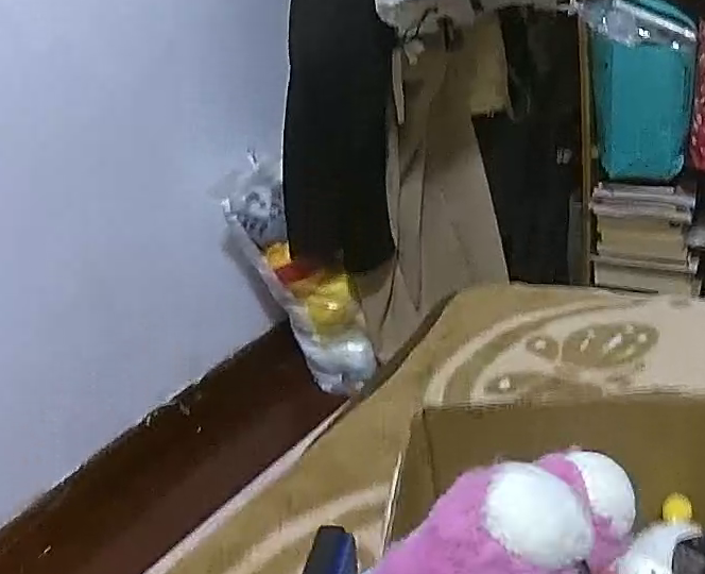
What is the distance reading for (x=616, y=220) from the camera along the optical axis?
1.13m

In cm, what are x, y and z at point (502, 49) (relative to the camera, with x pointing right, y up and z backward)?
(26.1, 44.2, -112.9)

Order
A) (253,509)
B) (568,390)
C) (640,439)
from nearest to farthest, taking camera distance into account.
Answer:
(640,439) → (253,509) → (568,390)

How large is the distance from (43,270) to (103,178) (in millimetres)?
182

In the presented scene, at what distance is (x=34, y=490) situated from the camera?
100.3 centimetres

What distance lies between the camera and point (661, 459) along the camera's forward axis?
27.8cm

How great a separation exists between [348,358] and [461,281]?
265mm

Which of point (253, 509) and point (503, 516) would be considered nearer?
point (503, 516)

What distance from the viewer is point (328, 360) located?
1297 millimetres

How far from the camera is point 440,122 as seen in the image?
113.2 cm

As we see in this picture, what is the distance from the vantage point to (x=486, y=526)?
0.09 m

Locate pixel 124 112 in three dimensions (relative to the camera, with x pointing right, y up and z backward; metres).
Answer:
(-0.392, 0.304, -1.049)

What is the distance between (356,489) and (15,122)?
0.82 metres

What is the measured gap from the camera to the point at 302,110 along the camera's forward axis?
3.610 ft

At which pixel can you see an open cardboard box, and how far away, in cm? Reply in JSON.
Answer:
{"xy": [669, 420], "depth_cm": 26.7}

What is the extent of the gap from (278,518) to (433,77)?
0.86 metres

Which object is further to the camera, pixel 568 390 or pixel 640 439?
pixel 568 390

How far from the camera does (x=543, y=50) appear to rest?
47.62 inches
